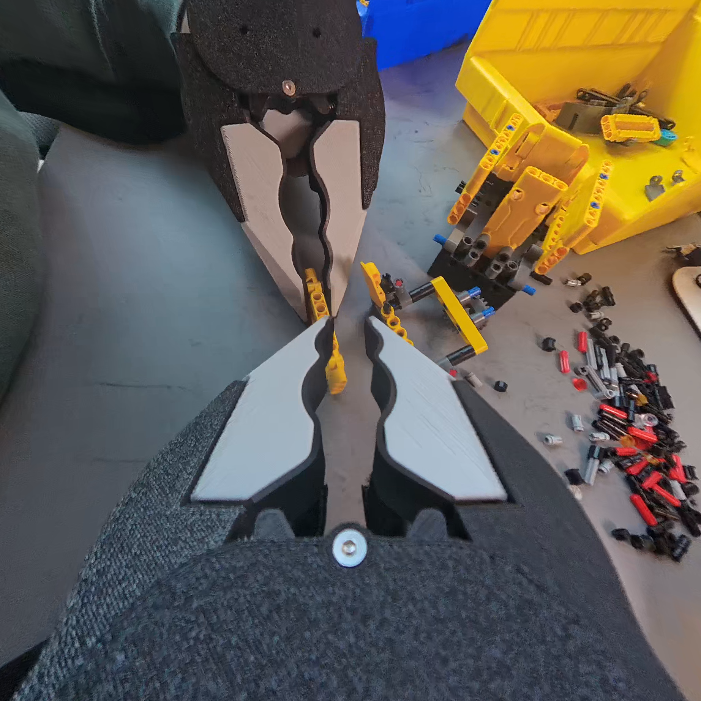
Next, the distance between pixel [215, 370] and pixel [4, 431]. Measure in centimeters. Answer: 9.6 cm
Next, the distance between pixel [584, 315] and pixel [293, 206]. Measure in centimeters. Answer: 23.9 cm
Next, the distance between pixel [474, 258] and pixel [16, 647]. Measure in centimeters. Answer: 28.6 cm
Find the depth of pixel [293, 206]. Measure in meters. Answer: 0.233 m
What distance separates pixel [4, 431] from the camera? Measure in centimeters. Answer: 14.7 cm
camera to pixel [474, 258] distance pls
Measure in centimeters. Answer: 20.2 cm
